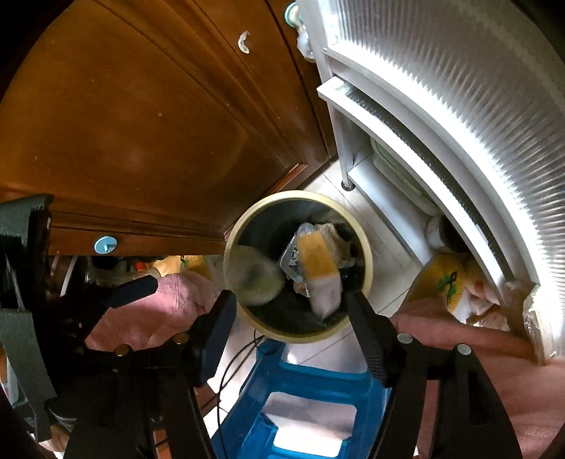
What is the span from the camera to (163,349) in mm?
69

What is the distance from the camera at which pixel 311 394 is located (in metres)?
0.370

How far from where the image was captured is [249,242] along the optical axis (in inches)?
16.10

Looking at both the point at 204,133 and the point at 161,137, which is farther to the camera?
the point at 204,133

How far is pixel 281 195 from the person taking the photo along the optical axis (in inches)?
13.28

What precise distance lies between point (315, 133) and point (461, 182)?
31.5 centimetres

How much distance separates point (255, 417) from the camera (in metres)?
0.303

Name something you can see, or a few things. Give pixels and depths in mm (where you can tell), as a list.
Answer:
- carton (320,265)
- pale green cup (256,278): 432 mm

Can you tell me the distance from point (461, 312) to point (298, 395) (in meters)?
0.375

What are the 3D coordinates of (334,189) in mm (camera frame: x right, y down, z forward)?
(115, -136, 553)

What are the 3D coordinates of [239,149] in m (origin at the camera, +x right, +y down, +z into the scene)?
(-0.075, -0.133, 0.290)

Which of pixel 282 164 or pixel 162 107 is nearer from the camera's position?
pixel 162 107

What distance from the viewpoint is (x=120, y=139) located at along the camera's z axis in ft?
0.476

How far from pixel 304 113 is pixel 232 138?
12.4cm

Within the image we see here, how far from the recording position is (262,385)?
1.268ft

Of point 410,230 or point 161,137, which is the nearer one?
point 161,137

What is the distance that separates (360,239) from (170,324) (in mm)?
329

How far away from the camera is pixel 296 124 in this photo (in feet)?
1.034
